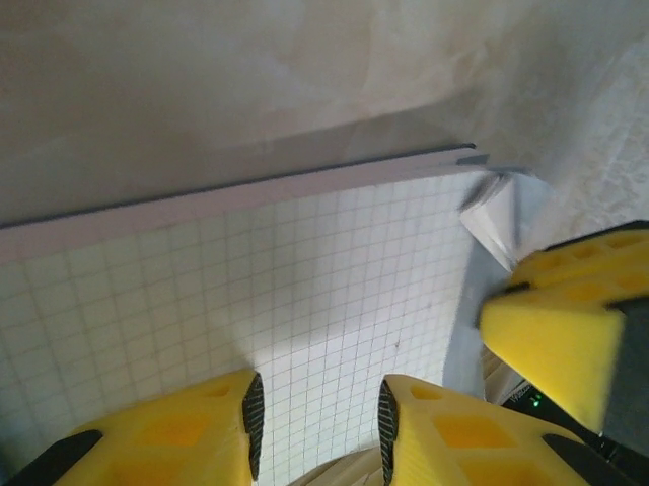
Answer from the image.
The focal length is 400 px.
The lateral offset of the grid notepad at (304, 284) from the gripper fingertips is 0.004 m left.
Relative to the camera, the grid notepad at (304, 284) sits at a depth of 0.106 m.
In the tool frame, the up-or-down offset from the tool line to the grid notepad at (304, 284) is 0.016 m up.
